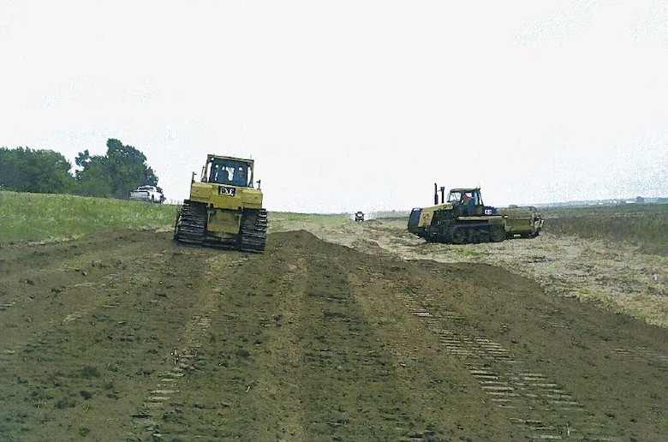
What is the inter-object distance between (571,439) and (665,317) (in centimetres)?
759

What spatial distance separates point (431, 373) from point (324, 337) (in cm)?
189

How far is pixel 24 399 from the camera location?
18.3 feet

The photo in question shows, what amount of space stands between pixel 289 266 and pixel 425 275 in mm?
3624

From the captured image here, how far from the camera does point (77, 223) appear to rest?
2800 cm

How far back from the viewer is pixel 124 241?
2198cm

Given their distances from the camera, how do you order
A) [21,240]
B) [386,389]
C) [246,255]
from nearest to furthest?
[386,389] → [246,255] → [21,240]

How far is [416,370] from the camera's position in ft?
23.9

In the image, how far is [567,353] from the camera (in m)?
8.66

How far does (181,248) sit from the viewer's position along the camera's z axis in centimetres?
1884

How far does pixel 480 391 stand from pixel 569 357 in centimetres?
240

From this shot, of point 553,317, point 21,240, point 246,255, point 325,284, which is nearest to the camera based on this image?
point 553,317

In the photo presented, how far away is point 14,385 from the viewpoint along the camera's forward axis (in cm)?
591

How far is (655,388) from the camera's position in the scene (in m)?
7.21

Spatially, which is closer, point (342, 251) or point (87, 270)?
point (87, 270)

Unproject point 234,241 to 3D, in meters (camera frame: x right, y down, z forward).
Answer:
(-3.10, 0.63, 19.36)

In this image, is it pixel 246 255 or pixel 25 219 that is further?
pixel 25 219

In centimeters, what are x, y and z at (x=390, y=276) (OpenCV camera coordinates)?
(144, 142, 1598)

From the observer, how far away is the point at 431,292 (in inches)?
531

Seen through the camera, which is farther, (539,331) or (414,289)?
(414,289)

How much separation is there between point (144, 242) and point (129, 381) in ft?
51.3

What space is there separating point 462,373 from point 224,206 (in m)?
12.6

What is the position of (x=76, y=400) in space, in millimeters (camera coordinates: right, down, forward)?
(-2331, 1625, 5637)
